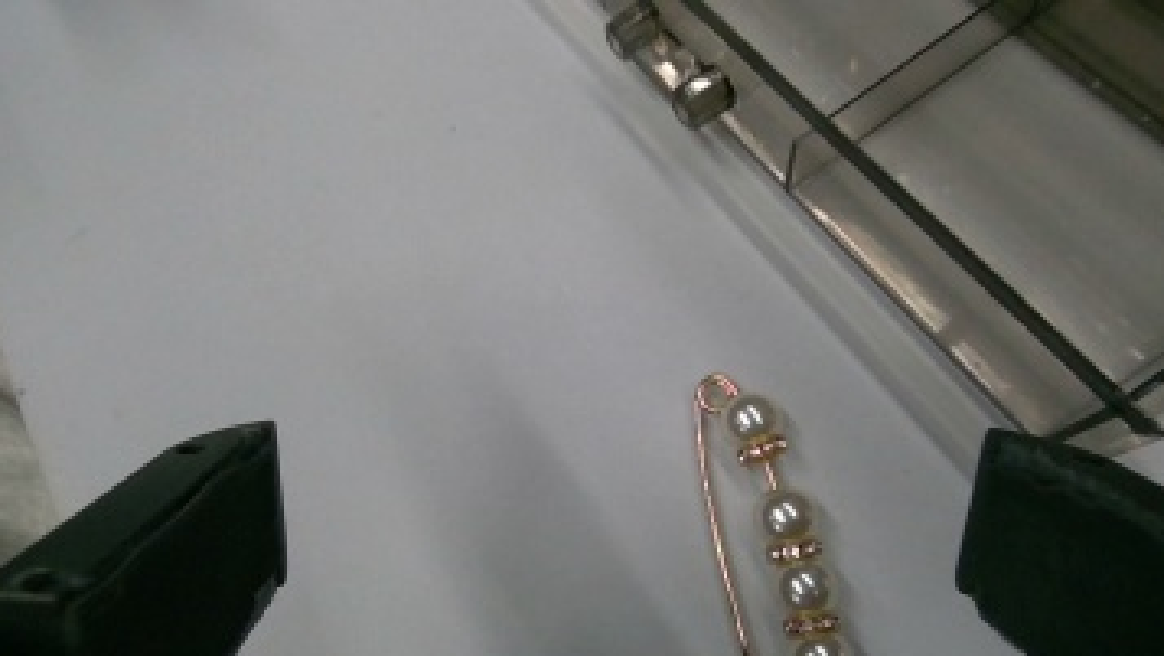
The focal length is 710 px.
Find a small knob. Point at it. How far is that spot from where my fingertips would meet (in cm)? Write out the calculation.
Where the fingertips would meet: at (602, 433), depth: about 11.2 cm
Small knob: at (702, 96), depth: about 14.9 cm
Forward = object depth - fingertip depth = 14.9 - 11.2 = 3.7 cm
Right of the fingertips: about 2.4 cm
Down from the fingertips: about -6.9 cm
Straight-line distance = sqrt(forward^2 + right^2 + down^2) = sqrt(3.7^2 + 2.4^2 + (-6.9)^2) = 8.2 cm
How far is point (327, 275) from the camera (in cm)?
17.5
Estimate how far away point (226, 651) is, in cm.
7.2
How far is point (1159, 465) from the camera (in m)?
0.13
